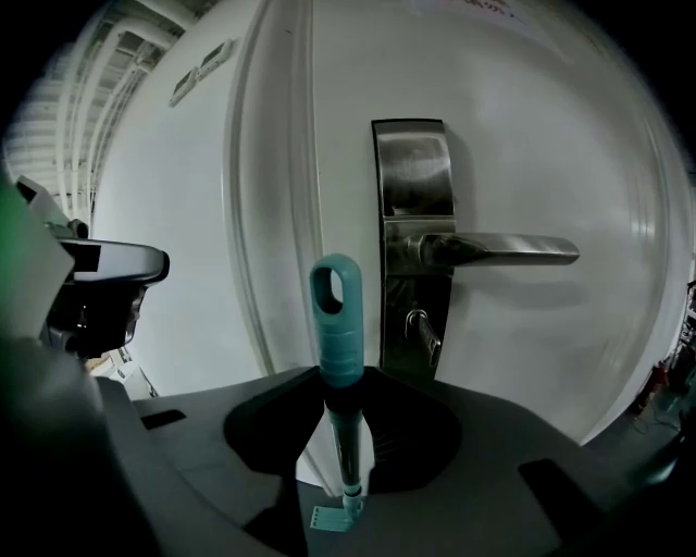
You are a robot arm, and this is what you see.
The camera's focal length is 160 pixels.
- I need to know which of the surface at <246, 325> and the surface at <212, 382> is farther from the camera.
- That's the surface at <212, 382>.
- Based on this photo, what's the distance between the surface at <346, 357> and the surface at <343, 248>?
- I get 0.114 m.
- Of the surface at <346, 357> and the surface at <294, 178>, which sits deeper in the scene?
- The surface at <294, 178> is more distant.
